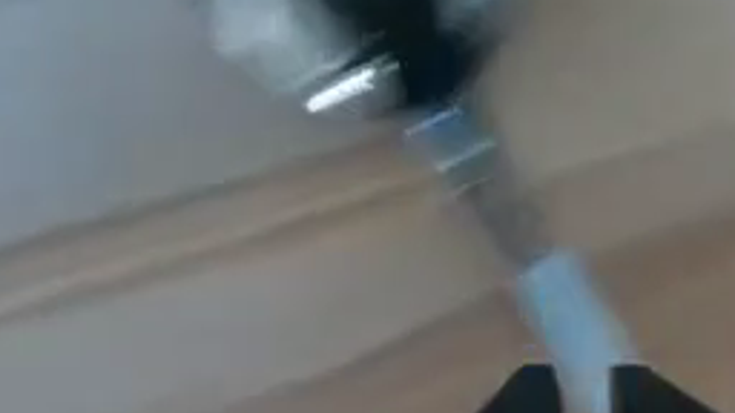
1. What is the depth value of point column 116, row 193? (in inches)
~5.2 inches
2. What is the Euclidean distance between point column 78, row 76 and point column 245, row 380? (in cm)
~4.9 centimeters
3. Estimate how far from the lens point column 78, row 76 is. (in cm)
~12.7 centimeters
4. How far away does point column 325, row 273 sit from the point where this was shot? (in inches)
~5.3 inches
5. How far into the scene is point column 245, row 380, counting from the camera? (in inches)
~5.6 inches
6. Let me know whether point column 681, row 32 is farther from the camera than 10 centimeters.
Yes
